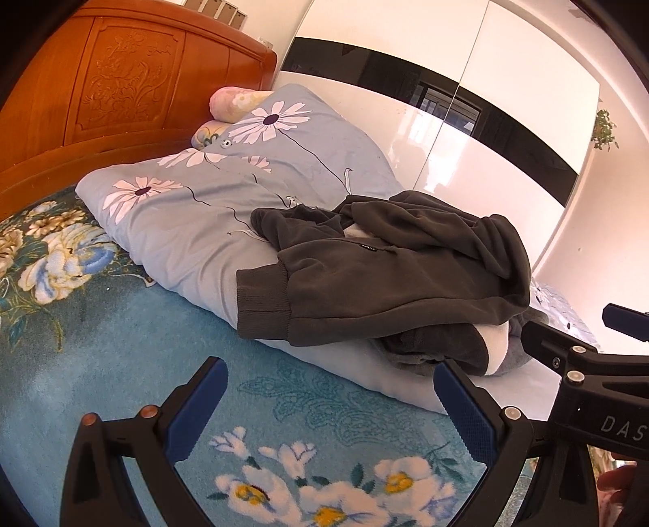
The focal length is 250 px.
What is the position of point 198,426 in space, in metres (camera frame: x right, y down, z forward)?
(-0.048, 0.053, 0.072)

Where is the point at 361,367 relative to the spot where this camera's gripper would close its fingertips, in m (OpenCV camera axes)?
(0.033, 0.049, 0.110)

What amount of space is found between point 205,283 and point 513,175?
1.695 m

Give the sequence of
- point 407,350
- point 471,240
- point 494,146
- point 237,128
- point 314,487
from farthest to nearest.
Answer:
point 494,146
point 237,128
point 471,240
point 407,350
point 314,487

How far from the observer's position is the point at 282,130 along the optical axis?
608 mm

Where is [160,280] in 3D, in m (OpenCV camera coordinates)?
(-0.206, -0.005, 0.254)

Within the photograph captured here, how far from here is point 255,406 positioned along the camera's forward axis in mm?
201

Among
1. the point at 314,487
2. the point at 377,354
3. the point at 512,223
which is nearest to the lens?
the point at 314,487

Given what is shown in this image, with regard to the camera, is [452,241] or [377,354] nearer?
[377,354]

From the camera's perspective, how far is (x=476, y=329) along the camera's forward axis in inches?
8.65

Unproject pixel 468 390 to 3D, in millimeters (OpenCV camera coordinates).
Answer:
(52, 40, 77)

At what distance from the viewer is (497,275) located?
0.258m

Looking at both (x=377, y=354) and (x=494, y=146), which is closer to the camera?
(x=377, y=354)

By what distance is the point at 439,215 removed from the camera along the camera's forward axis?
0.960 feet

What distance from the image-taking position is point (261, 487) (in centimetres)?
14.2

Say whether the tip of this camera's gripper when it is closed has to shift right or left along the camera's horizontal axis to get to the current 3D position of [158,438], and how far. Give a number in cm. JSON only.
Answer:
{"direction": "left", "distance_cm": 5.1}

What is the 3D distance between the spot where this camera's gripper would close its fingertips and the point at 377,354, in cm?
12.3

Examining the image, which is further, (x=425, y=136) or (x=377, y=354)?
(x=425, y=136)

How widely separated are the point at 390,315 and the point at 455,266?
118 mm

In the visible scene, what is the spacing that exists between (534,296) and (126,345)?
3.724 ft

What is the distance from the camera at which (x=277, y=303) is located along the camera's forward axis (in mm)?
228

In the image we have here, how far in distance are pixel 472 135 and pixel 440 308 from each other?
148.1cm

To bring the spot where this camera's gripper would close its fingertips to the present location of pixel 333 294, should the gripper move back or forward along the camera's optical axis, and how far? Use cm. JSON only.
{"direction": "forward", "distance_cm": 9.4}

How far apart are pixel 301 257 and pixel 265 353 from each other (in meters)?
0.110

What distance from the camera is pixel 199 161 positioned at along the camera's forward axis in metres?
0.470

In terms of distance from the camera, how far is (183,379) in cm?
19.1

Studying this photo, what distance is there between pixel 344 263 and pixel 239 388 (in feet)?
0.550
